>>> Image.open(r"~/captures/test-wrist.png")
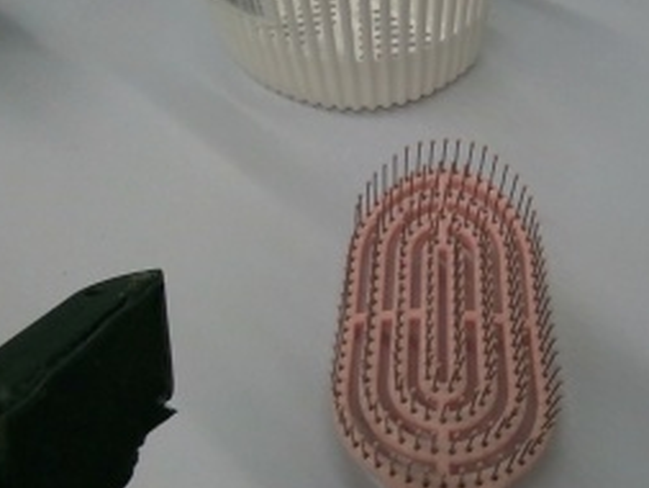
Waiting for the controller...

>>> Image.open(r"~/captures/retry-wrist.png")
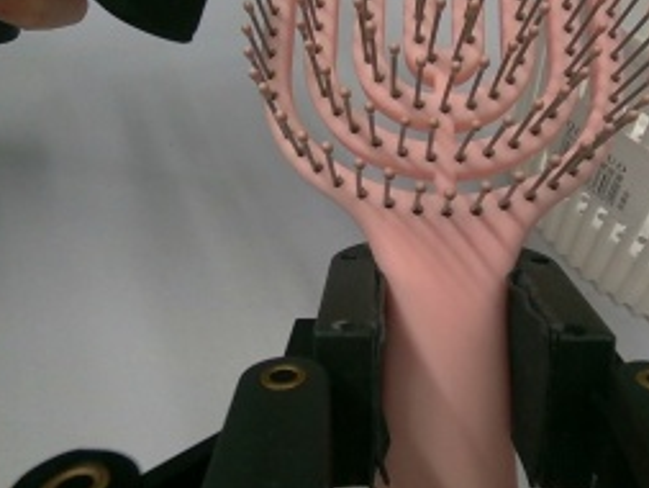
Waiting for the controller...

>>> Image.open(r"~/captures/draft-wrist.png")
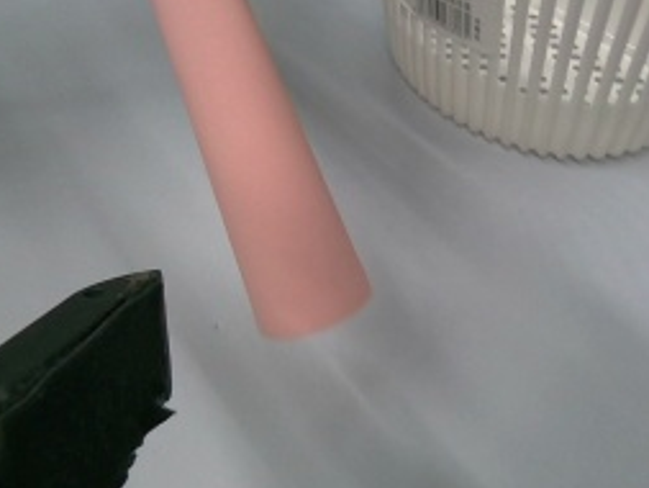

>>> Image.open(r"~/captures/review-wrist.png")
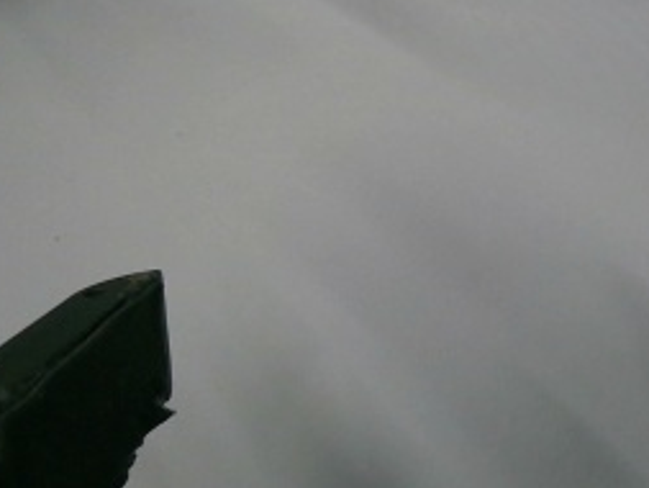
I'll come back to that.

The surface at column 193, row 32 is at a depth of 9.0 inches.
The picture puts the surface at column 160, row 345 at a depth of 3.5 inches.
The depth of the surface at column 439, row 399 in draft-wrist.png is 6.5 inches.
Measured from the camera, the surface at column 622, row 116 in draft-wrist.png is 7.4 inches away.
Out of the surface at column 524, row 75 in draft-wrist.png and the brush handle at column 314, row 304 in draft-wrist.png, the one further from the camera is the surface at column 524, row 75 in draft-wrist.png.
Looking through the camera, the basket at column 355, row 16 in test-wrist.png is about 8.7 inches away.
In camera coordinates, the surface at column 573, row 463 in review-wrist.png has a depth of 4.3 inches.
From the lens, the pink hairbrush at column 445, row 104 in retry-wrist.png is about 3.1 inches away.
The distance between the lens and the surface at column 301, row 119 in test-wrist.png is 10.5 inches.
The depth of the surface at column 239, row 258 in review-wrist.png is 6.2 inches.
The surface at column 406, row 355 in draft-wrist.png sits 6.9 inches from the camera.
